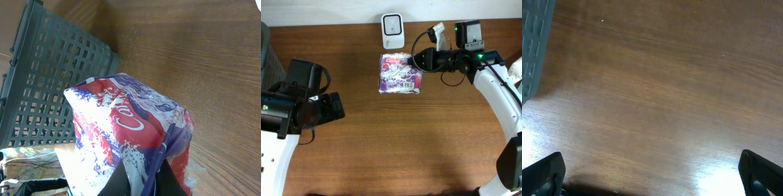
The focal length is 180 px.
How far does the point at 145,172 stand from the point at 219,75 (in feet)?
0.966

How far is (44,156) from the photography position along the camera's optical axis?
93.45 inches

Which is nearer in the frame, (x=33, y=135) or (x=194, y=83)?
(x=194, y=83)

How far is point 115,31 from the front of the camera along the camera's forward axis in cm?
67.4

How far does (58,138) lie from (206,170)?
0.441m

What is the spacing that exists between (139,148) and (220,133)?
26.1 centimetres

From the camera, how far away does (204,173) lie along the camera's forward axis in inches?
11.59

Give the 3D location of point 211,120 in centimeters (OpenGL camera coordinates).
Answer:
(14.3, -4.1, -30.5)

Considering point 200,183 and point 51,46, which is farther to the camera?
point 51,46

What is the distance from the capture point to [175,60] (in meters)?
0.404

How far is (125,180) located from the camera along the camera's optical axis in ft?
0.218

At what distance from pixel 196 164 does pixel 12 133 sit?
17.17 inches

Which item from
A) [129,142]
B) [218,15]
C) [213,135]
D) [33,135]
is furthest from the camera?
[33,135]

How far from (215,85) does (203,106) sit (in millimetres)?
44

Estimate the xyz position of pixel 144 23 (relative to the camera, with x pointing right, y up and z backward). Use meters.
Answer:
(0.044, 0.225, -0.533)

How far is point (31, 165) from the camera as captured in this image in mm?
2193

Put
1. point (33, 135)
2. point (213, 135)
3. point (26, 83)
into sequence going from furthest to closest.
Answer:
point (33, 135) → point (26, 83) → point (213, 135)

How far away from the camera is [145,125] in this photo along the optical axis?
0.084 m

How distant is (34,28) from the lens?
0.417 metres

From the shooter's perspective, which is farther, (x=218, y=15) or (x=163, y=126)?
(x=218, y=15)

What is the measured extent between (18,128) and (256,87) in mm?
526

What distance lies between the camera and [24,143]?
0.487 metres

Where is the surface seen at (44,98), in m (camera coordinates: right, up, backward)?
(-0.227, 0.000, -0.485)
